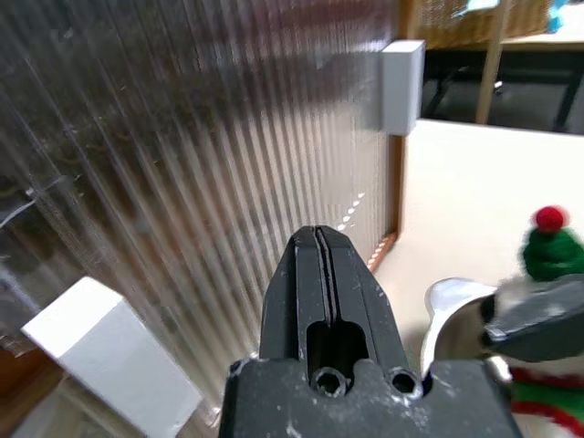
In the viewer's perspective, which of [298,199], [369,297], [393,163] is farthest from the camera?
[393,163]

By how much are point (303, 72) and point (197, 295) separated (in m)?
0.115

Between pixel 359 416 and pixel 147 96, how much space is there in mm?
105

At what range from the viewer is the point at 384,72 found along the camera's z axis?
24.5cm

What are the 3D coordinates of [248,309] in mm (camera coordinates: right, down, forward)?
(-22, 46, 186)

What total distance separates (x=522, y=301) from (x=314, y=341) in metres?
0.131

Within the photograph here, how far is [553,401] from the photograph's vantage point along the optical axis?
0.560 feet

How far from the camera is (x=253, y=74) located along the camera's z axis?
14.8 cm

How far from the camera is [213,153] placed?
0.461 ft

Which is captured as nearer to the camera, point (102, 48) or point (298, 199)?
point (102, 48)

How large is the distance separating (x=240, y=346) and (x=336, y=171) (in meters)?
0.118

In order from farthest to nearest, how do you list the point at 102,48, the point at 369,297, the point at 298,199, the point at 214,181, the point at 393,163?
the point at 393,163
the point at 298,199
the point at 214,181
the point at 102,48
the point at 369,297

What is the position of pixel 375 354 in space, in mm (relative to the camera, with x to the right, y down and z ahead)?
(15, 24, 65)

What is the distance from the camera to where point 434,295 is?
0.243 m

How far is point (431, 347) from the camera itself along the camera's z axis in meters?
0.205

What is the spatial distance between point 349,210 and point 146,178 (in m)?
0.167

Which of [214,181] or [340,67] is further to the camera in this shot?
[340,67]

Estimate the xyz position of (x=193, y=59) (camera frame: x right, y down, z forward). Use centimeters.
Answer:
(-3.3, -5.5, 12.2)

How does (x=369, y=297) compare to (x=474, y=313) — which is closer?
(x=369, y=297)

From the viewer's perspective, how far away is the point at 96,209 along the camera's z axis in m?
0.106

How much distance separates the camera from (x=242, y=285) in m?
0.177

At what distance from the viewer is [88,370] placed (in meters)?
0.097

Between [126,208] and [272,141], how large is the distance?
0.077 meters
